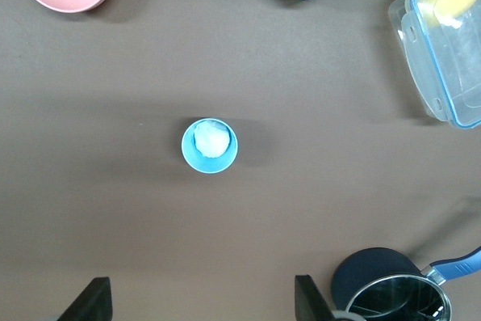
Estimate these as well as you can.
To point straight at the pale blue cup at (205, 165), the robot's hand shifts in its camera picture up.
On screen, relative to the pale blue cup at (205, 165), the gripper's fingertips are lower.
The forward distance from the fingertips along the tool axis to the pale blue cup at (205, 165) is 0.324 meters.
